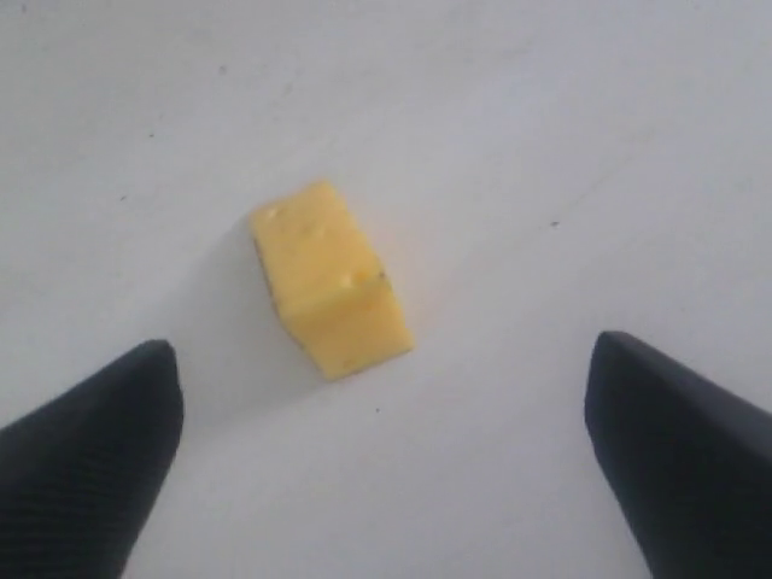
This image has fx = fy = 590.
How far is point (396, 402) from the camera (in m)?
0.207
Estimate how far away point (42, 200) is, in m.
0.242
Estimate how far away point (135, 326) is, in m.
0.224
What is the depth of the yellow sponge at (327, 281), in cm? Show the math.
Physical size ≈ 3.4 cm
Opposite edges: (274, 306), (379, 258)
Size in the image = √((379 - 274)² + (306 - 258)²) = 115 px
Distance = focal length · physical size / size in the image = 590 · 3.4 / 115 = 17.4 cm
